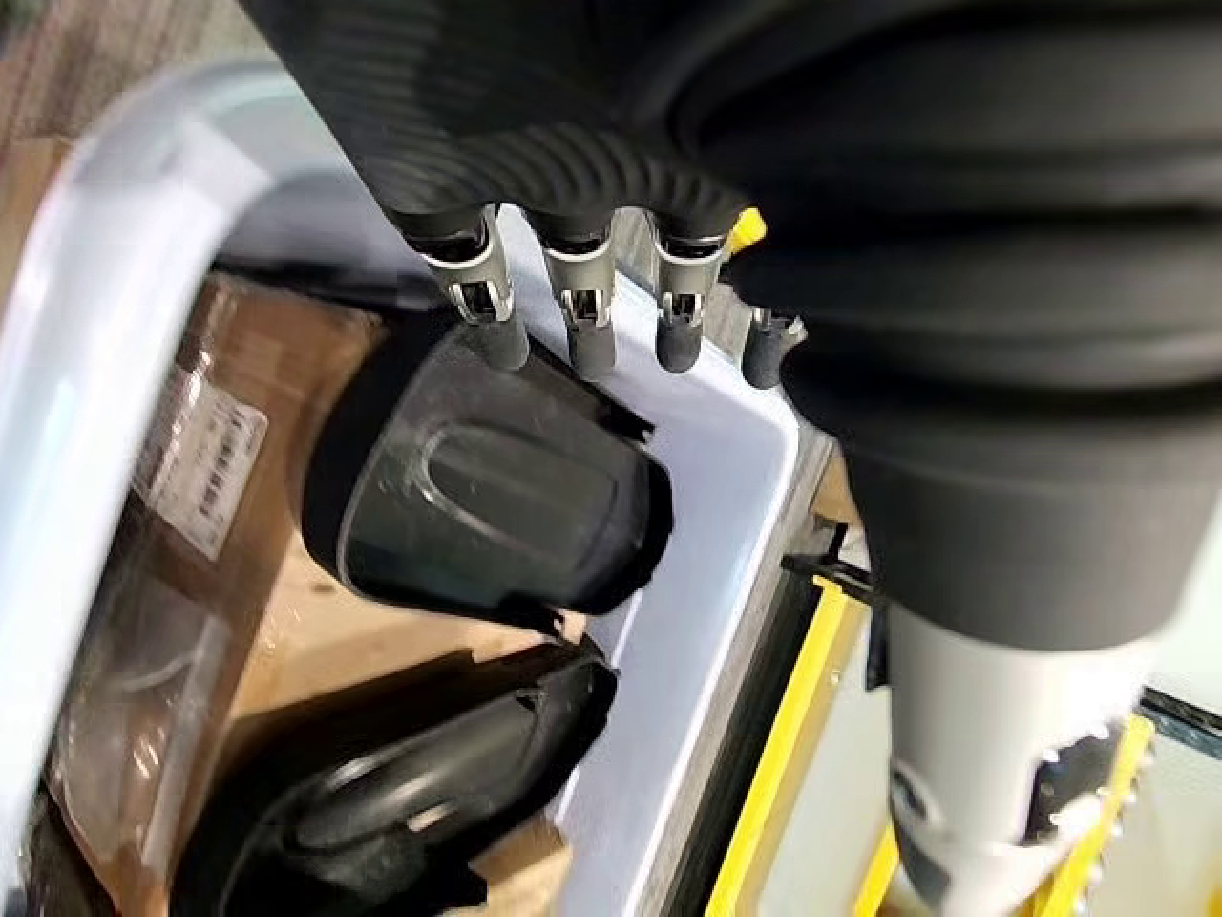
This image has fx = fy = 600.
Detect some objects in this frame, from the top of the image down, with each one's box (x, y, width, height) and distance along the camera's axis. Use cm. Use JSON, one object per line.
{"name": "brown cardboard box", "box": [0, 139, 569, 776], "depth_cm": 28.7}
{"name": "black plastic part", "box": [474, 309, 57, 62], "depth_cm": 16.1}
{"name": "black plastic part", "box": [302, 313, 372, 323], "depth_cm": 31.1}
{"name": "black plastic part", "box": [655, 319, 48, 54], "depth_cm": 17.2}
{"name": "black plastic part", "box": [567, 321, 50, 59], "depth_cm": 17.5}
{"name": "black plastic part", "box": [741, 321, 44, 69], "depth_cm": 16.3}
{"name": "clear plastic bag", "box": [52, 575, 175, 302], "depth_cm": 29.7}
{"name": "black plastic part", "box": [170, 642, 447, 275], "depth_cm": 32.5}

